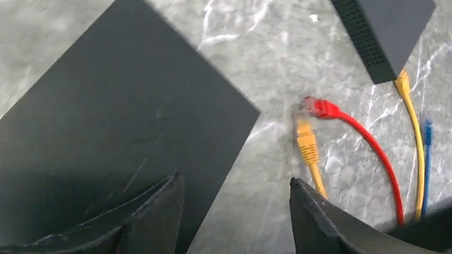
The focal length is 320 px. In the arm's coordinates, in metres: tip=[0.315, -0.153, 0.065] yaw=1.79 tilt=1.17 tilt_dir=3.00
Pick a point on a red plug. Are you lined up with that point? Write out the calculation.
Red plug: at (315, 105)
Going straight down, the gripper lands at: (204, 184)
Error right in the image: about 0.112 m
Error up in the image: about 0.068 m
Image right, in the arm's axes = (cos(yaw), sin(yaw)) = (cos(1.79), sin(1.79)) = (-0.217, 0.976)
Image up, in the arm's axes = (-sin(yaw), cos(yaw)) = (-0.976, -0.217)
Move = error right * image right + error up * image up = 0.112 * (-0.217, 0.976) + 0.068 * (-0.976, -0.217) = (-0.091, 0.095) m
New position = tip + move = (0.315, -0.153) + (-0.091, 0.095) = (0.224, -0.058) m
Length of the move = sqrt((-0.091)^2 + 0.095^2) = 0.132 m
Lined up (within 0.02 m)? 0.132 >= 0.02, so no
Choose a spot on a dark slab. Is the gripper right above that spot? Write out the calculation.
Dark slab: at (111, 127)
Going straight down, the gripper lands at: (204, 184)
Error right in the image: about -0.049 m
Error up in the image: about 0.024 m
Image right, in the arm's axes = (cos(yaw), sin(yaw)) = (cos(1.79), sin(1.79)) = (-0.217, 0.976)
Image up, in the arm's axes = (-sin(yaw), cos(yaw)) = (-0.976, -0.217)
Move = error right * image right + error up * image up = -0.049 * (-0.217, 0.976) + 0.024 * (-0.976, -0.217) = (-0.013, -0.053) m
New position = tip + move = (0.315, -0.153) + (-0.013, -0.053) = (0.302, -0.206) m
Length of the move = sqrt((-0.013)^2 + (-0.053)^2) = 0.055 m
Lined up (within 0.02 m)? 0.055 >= 0.02, so no
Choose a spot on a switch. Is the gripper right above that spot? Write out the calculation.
Switch: at (388, 5)
Going straight down, the gripper lands at: (204, 184)
Error right in the image: about 0.199 m
Error up in the image: about 0.183 m
Image right, in the arm's axes = (cos(yaw), sin(yaw)) = (cos(1.79), sin(1.79)) = (-0.217, 0.976)
Image up, in the arm's axes = (-sin(yaw), cos(yaw)) = (-0.976, -0.217)
Move = error right * image right + error up * image up = 0.199 * (-0.217, 0.976) + 0.183 * (-0.976, -0.217) = (-0.222, 0.155) m
New position = tip + move = (0.315, -0.153) + (-0.222, 0.155) = (0.093, 0.002) m
Length of the move = sqrt((-0.222)^2 + 0.155^2) = 0.271 m
Lined up (within 0.02 m)? 0.271 >= 0.02, so no
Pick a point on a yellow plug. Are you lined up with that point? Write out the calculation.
Yellow plug: at (305, 136)
Going straight down, the gripper lands at: (204, 184)
Error right in the image: about 0.096 m
Error up in the image: about 0.040 m
Image right, in the arm's axes = (cos(yaw), sin(yaw)) = (cos(1.79), sin(1.79)) = (-0.217, 0.976)
Image up, in the arm's axes = (-sin(yaw), cos(yaw)) = (-0.976, -0.217)
Move = error right * image right + error up * image up = 0.096 * (-0.217, 0.976) + 0.040 * (-0.976, -0.217) = (-0.060, 0.085) m
New position = tip + move = (0.315, -0.153) + (-0.060, 0.085) = (0.255, -0.068) m
Length of the move = sqrt((-0.060)^2 + 0.085^2) = 0.104 m
Lined up (within 0.02 m)? 0.104 >= 0.02, so no
